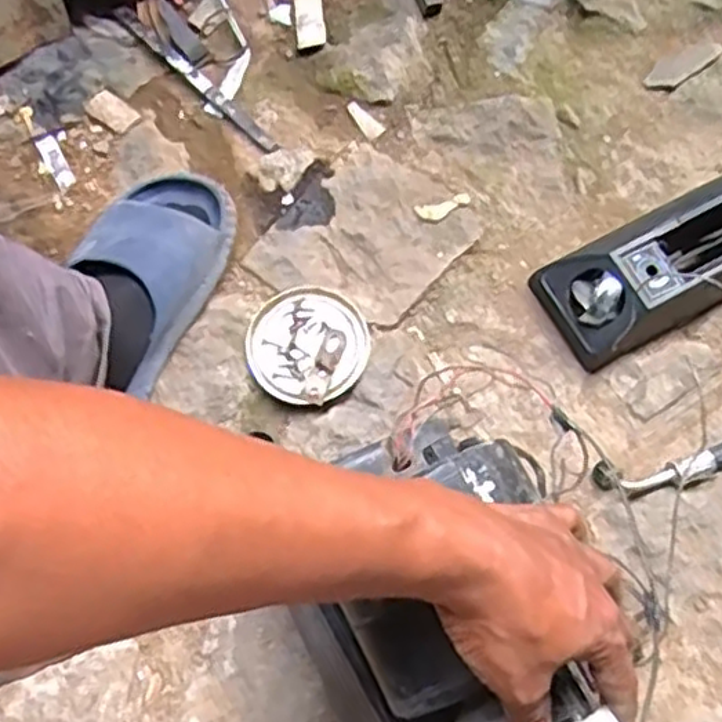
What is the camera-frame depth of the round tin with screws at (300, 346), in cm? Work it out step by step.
Opposite edges: (244, 346), (371, 346)
Physical span across the view ≈ 11.2 cm
Span in the image = 371 − 244 = 127 px
Focal length ≈ 830 px
Depth = focal length × physical span / span in the image = 830 × 11.2 / 127 = 73.2 cm
